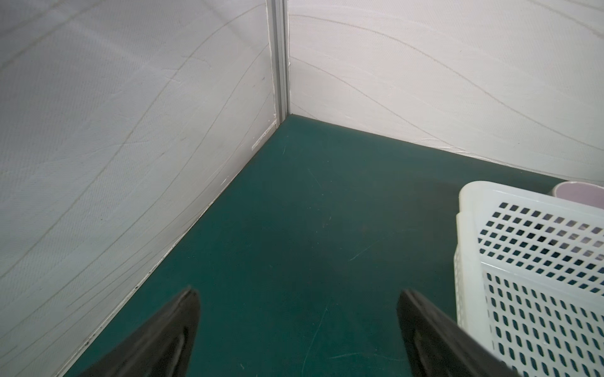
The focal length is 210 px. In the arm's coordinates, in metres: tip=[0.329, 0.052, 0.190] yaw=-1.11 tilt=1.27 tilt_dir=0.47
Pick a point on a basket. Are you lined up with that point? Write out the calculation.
Basket: pixel (529, 254)
Where the gripper would land if lowered straight down: (300, 366)
Offset right in the image ≈ 0.287 m
Offset up in the image ≈ 0.097 m
Image right, in the arm's axes = (cos(yaw), sin(yaw)) = (cos(-1.11), sin(-1.11)) = (0.445, -0.896)
Image up, in the arm's axes = (-sin(yaw), cos(yaw)) = (0.896, 0.445)
Move = offset right × image right + offset up × image up = 0.287 × (0.445, -0.896) + 0.097 × (0.896, 0.445) = (0.215, -0.214) m
Target = tip + move = (0.329, 0.052) + (0.215, -0.214) = (0.544, -0.162) m
Distance to move = √(0.215² + (-0.214)²) = 0.303 m
Lined up (within 0.02 m)? 0.303 ≥ 0.02, so no
